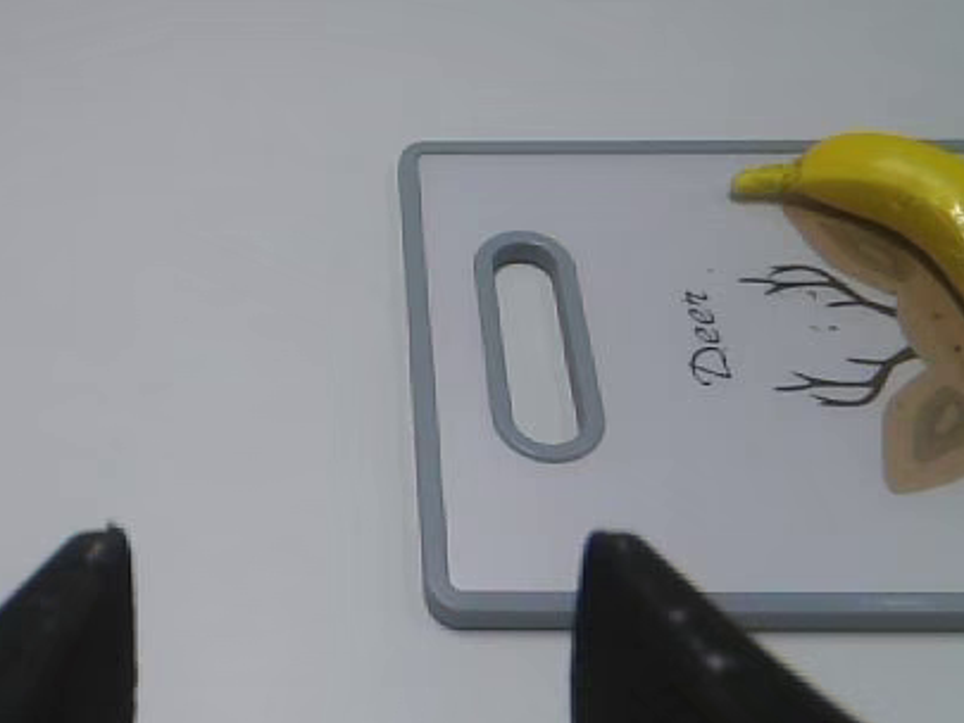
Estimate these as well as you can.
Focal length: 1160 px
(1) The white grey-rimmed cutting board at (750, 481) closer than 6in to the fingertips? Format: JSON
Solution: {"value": false}
